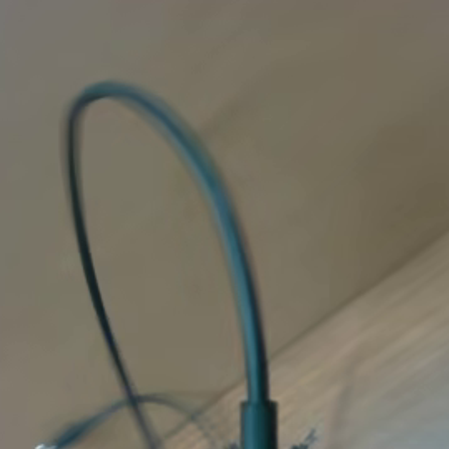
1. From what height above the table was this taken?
319 mm.
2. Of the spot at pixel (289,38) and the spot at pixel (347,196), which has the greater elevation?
The spot at pixel (289,38).
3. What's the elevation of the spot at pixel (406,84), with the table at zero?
125 mm.
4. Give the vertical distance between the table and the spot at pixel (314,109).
149 mm.
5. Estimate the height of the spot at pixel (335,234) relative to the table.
68 mm.
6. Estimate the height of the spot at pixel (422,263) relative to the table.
0 mm.
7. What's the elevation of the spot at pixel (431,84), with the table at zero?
116 mm.
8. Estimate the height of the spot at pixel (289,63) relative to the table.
178 mm.
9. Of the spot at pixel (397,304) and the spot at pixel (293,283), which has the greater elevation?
The spot at pixel (293,283).
